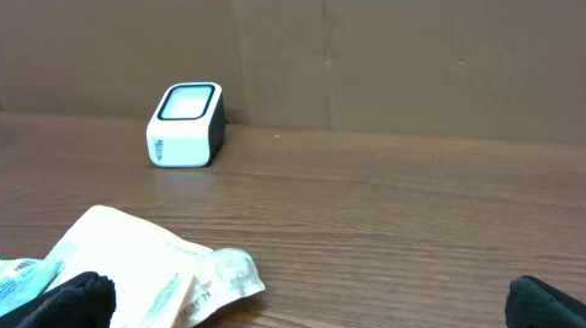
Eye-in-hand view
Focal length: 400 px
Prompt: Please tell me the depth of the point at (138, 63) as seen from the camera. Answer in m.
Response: 0.741 m or so.

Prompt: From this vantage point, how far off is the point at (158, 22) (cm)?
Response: 68.5 cm from the camera.

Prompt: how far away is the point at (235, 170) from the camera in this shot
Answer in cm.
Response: 55.6 cm, roughly.

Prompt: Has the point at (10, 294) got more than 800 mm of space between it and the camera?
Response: No

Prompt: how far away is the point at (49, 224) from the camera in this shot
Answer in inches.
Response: Roughly 18.8 in from the viewpoint.

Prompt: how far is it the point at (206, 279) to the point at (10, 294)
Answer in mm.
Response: Somewhere around 164 mm.

